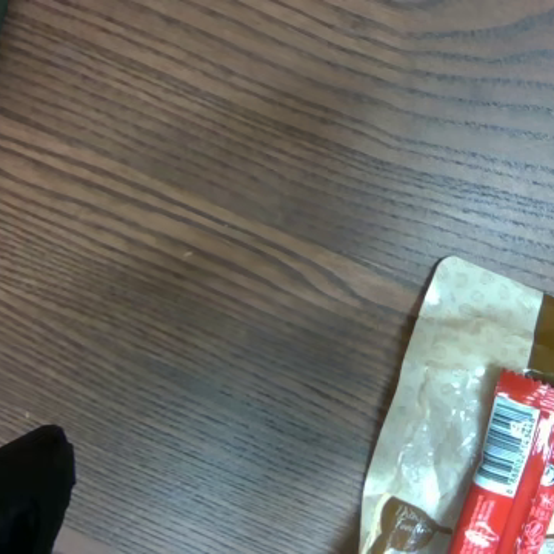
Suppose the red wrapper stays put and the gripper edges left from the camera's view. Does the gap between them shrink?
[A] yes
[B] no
B
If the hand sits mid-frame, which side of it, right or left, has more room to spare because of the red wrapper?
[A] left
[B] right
A
